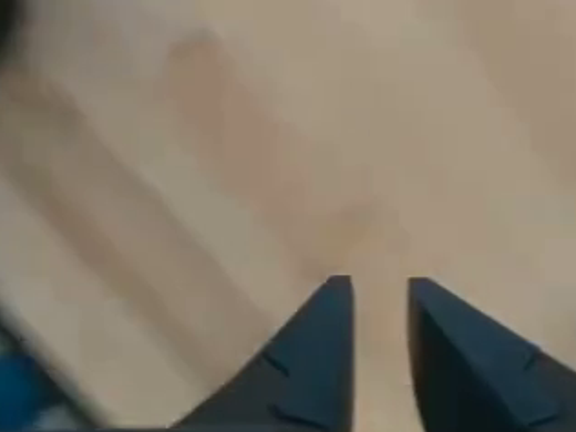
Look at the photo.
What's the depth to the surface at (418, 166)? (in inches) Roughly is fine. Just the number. 13
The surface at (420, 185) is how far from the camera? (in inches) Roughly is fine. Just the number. 13
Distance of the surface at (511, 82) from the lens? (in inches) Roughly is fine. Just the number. 12
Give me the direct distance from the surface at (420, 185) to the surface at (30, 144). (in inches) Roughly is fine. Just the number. 10
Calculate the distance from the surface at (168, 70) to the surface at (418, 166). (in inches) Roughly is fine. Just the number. 6
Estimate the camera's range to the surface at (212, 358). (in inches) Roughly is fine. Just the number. 15
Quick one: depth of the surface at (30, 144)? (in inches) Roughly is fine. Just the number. 15
